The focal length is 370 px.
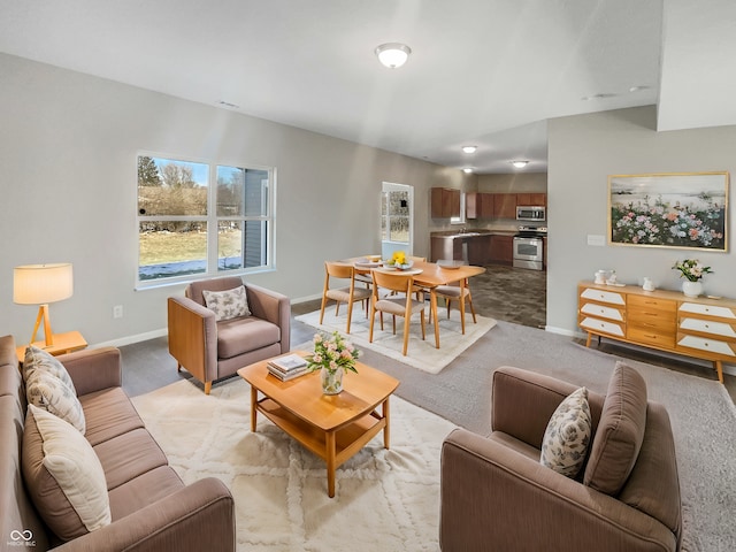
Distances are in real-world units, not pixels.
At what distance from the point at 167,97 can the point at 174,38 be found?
153 centimetres

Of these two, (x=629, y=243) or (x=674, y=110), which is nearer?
(x=674, y=110)

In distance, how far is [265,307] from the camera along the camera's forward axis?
349 centimetres

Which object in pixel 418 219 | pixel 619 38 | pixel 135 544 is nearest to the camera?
pixel 135 544

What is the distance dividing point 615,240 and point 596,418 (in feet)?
10.7

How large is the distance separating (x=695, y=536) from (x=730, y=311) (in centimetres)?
241

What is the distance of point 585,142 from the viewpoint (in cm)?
421

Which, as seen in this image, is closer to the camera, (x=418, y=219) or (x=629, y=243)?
(x=629, y=243)

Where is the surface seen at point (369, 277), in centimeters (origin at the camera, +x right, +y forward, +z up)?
(2, 522, -2)

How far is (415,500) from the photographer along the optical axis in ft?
6.08

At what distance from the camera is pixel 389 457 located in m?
2.17

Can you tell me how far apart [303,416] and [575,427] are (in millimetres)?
1242

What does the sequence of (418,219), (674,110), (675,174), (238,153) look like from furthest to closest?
(418,219) → (238,153) → (675,174) → (674,110)

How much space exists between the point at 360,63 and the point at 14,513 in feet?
10.9

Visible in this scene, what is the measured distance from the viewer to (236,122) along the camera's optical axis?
4.66m

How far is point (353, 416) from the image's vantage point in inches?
75.2

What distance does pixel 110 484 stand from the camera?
1406 mm

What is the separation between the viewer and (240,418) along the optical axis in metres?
2.56

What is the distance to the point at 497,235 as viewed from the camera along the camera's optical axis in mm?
10531

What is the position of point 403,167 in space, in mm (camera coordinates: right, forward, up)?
(715, 7531, 2214)

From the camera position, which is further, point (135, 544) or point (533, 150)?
point (533, 150)

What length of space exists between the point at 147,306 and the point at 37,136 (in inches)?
72.7

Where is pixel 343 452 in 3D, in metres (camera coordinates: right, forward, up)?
(-0.13, 1.94, -0.93)
